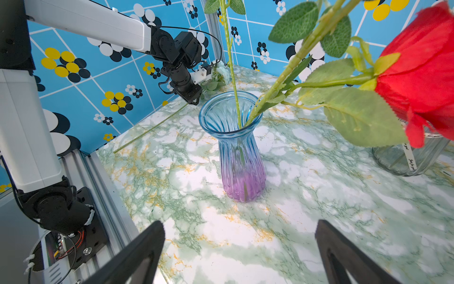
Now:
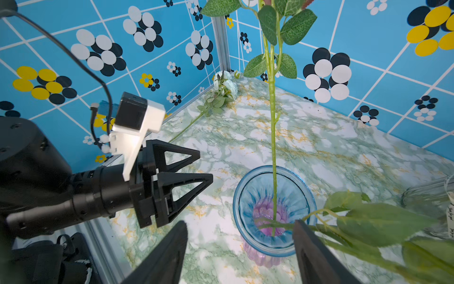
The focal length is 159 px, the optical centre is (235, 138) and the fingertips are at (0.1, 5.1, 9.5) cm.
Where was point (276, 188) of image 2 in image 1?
[238, 108]
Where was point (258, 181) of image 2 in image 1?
[225, 104]
